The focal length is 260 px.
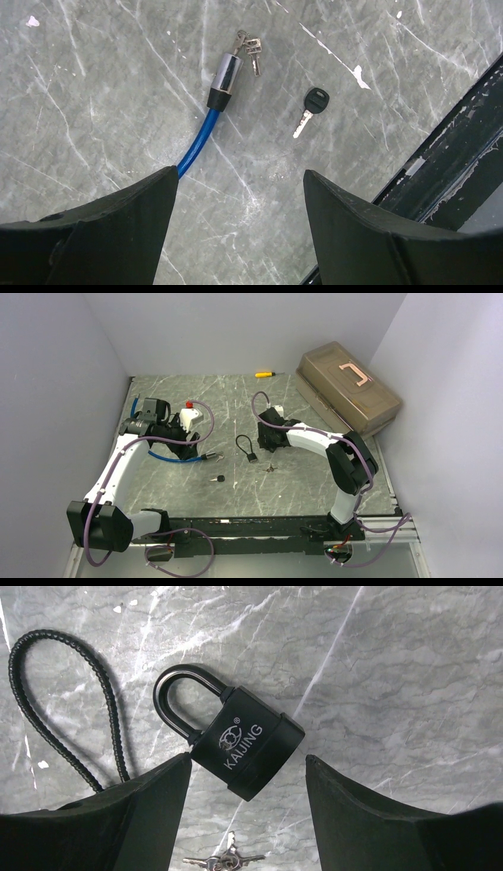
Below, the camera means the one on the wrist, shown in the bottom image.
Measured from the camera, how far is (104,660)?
0.159 meters

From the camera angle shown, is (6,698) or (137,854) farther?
(6,698)

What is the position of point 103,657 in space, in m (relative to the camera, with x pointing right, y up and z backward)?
(-0.095, 0.043, -0.159)

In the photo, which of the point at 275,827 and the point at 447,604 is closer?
the point at 447,604

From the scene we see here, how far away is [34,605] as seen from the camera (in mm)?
151

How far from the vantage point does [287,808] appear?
7.48 inches

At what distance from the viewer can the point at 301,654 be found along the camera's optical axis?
0.158 m

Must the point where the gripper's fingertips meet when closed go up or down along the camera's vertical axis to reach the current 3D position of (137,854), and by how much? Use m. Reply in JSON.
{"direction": "down", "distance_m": 0.023}

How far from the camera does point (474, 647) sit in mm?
157

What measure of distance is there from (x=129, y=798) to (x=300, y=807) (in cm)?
13.5

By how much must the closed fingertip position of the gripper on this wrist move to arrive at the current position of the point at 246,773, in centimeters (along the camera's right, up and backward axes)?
(0.0, -0.8, -0.4)

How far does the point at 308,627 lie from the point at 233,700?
0.063 meters

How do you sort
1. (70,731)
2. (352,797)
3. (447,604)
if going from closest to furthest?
(352,797)
(447,604)
(70,731)

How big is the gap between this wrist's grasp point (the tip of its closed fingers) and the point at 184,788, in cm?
3.7

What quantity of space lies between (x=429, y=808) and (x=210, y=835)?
167 mm

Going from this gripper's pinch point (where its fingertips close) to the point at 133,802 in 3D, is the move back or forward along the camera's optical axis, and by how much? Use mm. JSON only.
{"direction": "back", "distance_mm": 68}

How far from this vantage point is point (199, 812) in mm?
191

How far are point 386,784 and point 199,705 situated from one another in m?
0.143

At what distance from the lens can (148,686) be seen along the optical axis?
6.46 inches

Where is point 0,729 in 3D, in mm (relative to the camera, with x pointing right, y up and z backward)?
(-174, -1, -173)

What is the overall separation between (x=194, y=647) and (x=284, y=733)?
2.98 inches

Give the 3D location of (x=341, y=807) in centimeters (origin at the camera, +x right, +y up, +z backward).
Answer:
(2.8, -2.6, -8.3)

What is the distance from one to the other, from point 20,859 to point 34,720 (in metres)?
0.156

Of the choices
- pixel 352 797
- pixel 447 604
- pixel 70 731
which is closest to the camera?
pixel 352 797

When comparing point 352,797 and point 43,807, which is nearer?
point 352,797

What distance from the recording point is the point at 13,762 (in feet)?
0.590

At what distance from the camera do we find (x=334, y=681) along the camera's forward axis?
0.163 m
